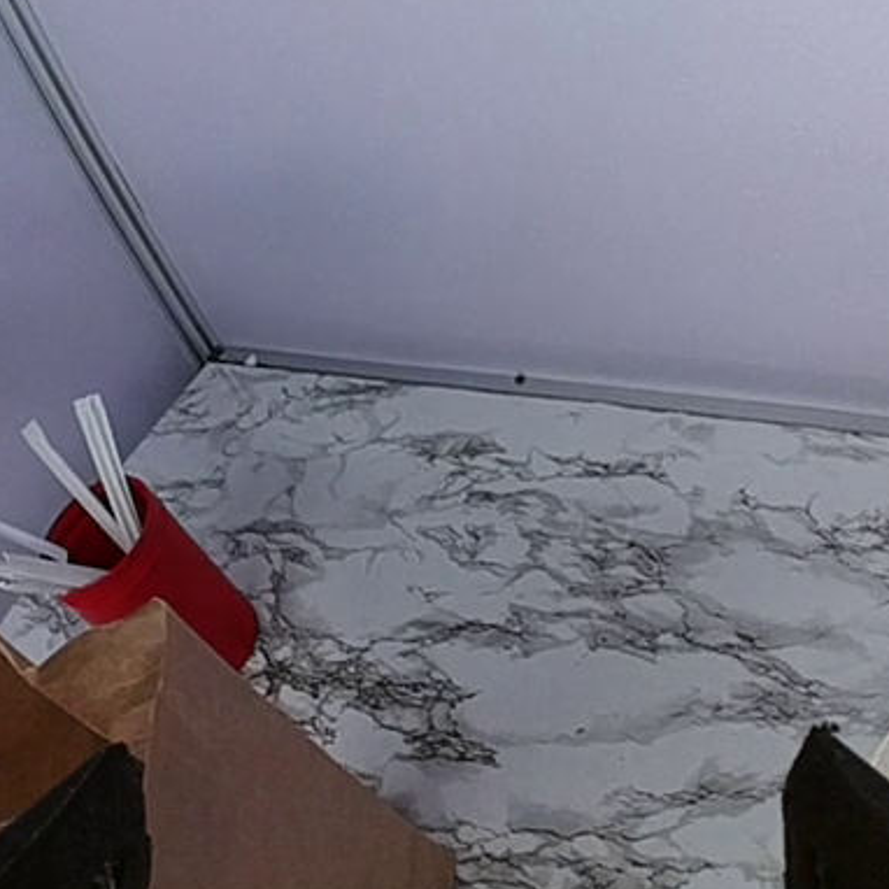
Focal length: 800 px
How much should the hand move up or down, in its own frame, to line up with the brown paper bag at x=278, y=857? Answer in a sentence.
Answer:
For the arm to point straight at the brown paper bag at x=278, y=857, its up/down shift in the gripper's own frame is 17 centimeters down.
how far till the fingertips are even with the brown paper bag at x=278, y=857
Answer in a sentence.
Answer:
In the pointing direction, the distance still to close between the jaws and the brown paper bag at x=278, y=857 is 9 centimeters.
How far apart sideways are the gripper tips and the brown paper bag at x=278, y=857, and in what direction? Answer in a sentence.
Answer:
Measured sideways from the fingers, the position of the brown paper bag at x=278, y=857 is 6 centimeters to the left.
